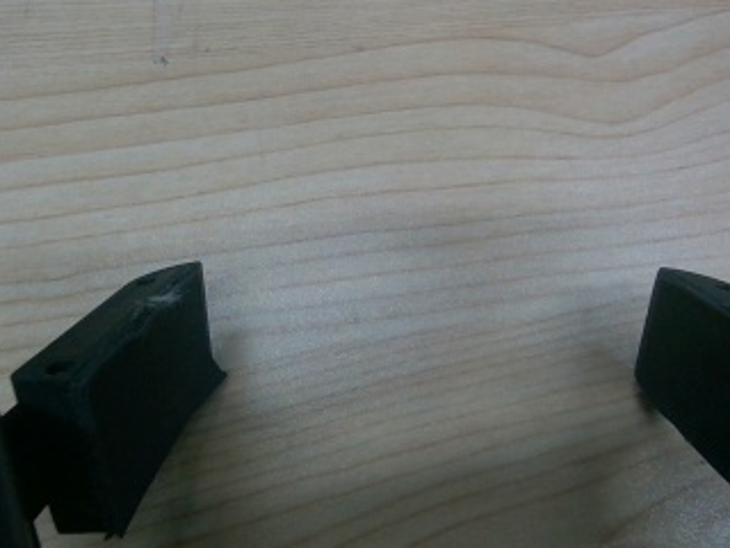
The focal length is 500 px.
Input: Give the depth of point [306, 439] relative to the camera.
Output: 0.095 metres
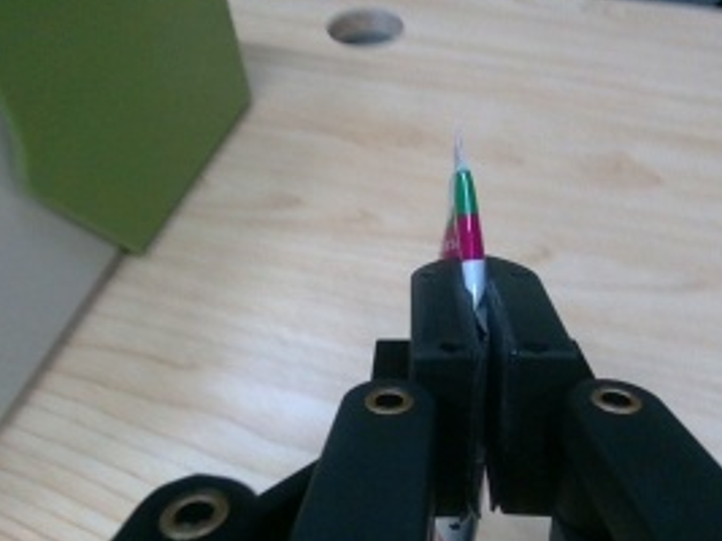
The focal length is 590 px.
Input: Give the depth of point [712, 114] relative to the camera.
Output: 0.305 metres
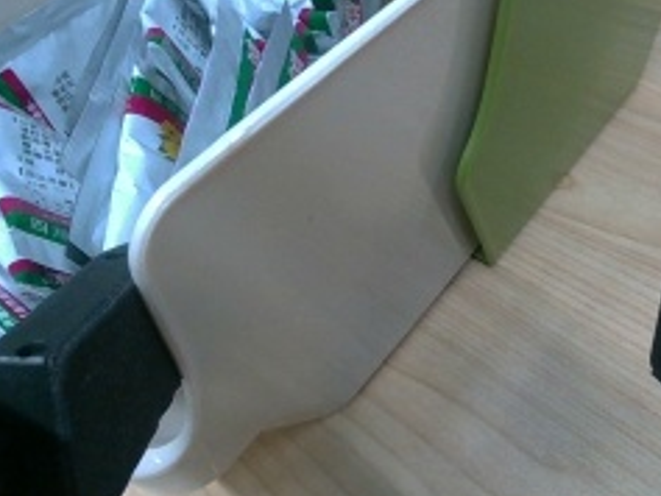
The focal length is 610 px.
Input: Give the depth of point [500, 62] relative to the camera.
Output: 0.119 metres
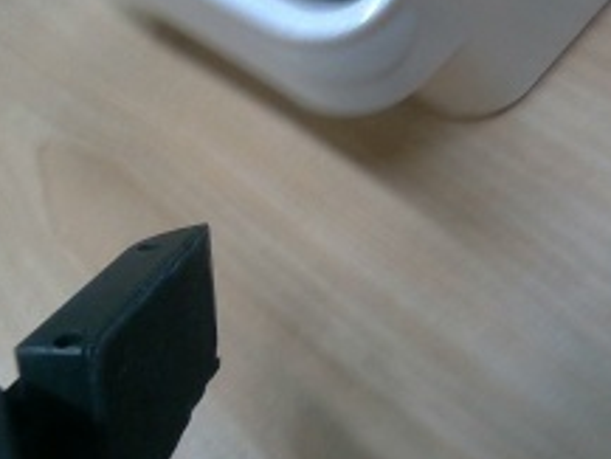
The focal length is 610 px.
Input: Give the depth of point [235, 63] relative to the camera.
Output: 0.179 metres
